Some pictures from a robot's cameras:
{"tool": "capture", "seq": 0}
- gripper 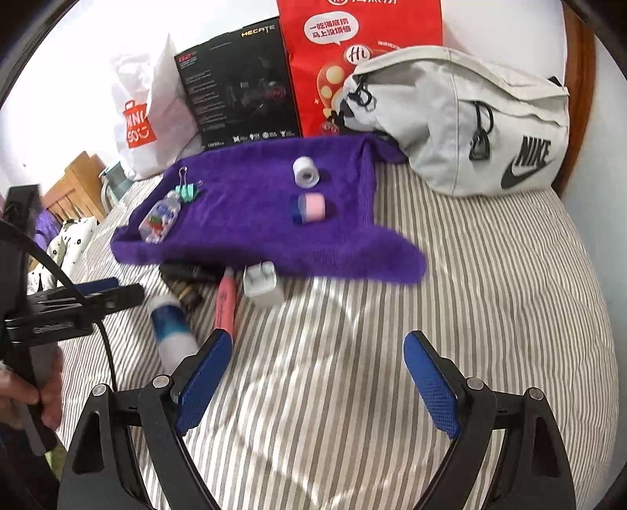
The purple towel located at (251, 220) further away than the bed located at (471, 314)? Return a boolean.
True
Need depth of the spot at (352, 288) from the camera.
0.201 m.
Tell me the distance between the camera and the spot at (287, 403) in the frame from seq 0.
0.152 m.
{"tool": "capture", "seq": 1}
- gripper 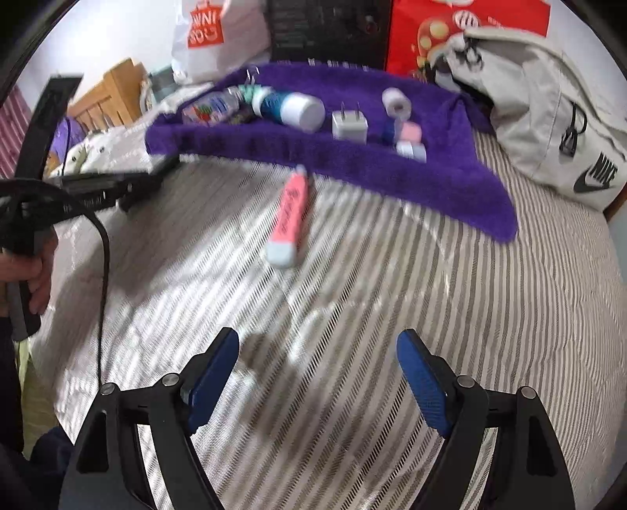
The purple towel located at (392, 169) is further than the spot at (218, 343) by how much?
0.052 m.
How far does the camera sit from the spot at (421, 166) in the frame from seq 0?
0.252 m.
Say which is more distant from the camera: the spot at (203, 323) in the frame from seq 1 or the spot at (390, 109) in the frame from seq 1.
The spot at (390, 109) in the frame from seq 1.
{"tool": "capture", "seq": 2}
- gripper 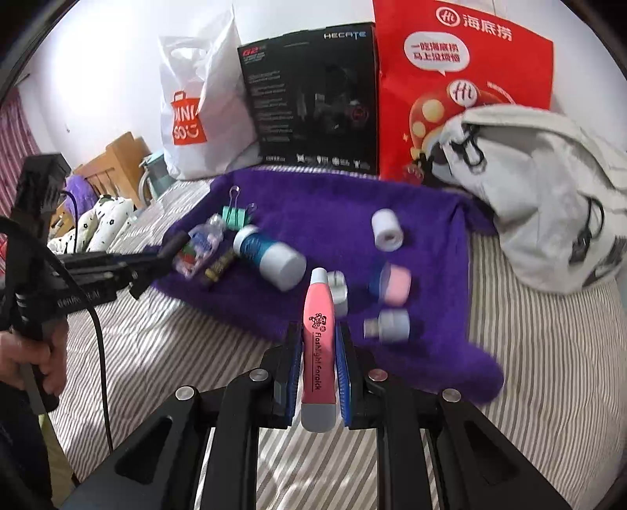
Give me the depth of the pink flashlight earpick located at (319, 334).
0.114 m.
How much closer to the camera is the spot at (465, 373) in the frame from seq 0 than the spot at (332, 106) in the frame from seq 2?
0.137 m.
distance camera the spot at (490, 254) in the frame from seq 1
0.145 m.
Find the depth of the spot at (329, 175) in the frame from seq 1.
0.174 m.
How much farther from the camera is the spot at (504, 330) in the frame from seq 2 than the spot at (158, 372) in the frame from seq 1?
0.054 m.
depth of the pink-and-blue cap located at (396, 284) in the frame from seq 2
0.191 m.
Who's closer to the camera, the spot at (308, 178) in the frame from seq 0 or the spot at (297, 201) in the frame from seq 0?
The spot at (297, 201) in the frame from seq 0.
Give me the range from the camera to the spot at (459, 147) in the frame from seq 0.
0.196 m.
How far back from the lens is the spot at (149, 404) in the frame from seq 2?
0.160 m.
